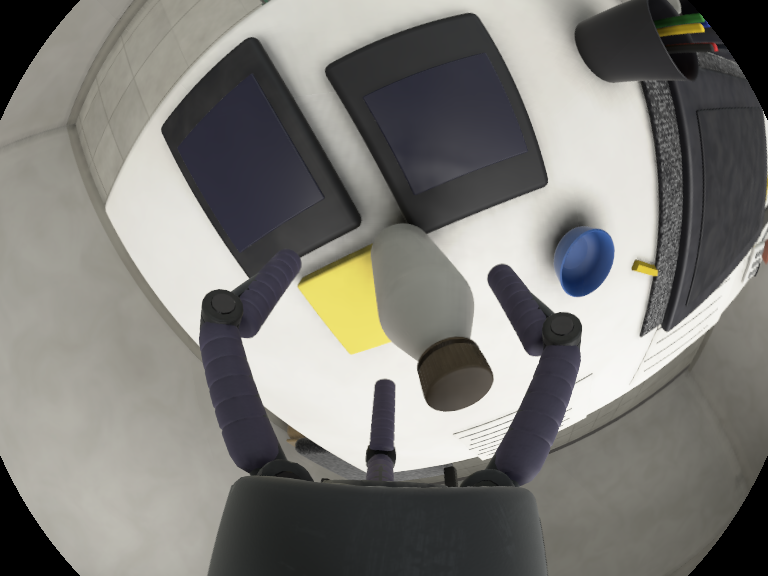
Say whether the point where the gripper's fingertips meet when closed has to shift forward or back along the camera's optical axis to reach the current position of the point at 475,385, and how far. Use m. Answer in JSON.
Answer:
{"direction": "back", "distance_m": 0.050}

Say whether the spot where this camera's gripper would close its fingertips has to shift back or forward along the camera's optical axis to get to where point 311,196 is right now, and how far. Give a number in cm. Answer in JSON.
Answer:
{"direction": "forward", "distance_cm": 5.0}

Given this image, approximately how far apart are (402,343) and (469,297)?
3.8 cm

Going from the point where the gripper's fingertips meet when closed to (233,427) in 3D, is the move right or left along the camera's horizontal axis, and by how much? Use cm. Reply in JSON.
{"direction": "left", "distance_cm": 3.9}

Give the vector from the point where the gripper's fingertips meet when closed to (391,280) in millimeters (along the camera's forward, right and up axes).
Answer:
(-10, 0, 18)

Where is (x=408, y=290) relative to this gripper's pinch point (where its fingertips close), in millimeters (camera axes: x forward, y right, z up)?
(-20, 7, 13)

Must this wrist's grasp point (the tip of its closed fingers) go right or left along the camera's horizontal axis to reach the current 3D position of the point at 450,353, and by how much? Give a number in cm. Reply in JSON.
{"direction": "right", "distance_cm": 1.9}

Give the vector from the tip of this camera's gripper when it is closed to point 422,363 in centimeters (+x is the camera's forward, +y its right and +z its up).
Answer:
(-3.9, 1.1, -1.4)

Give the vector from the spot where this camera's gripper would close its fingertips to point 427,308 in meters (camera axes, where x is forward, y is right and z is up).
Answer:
(-0.028, 0.014, 0.006)

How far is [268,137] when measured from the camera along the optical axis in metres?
0.15

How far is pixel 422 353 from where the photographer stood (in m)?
0.10

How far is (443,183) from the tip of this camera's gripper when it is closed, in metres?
0.11

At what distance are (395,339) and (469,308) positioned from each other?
3.6 centimetres

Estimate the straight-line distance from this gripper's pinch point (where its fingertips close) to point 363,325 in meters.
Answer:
0.12

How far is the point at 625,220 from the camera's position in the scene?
0.18 metres

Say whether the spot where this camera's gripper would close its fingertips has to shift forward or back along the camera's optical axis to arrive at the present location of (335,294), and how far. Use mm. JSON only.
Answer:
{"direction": "forward", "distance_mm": 98}

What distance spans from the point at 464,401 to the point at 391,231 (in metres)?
0.13

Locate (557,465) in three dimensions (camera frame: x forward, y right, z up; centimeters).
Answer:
(226.1, 237.3, -242.8)

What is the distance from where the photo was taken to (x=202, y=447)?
1.10 meters

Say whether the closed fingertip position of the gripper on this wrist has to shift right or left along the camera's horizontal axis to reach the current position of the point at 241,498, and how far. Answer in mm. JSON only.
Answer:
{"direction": "left", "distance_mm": 30}
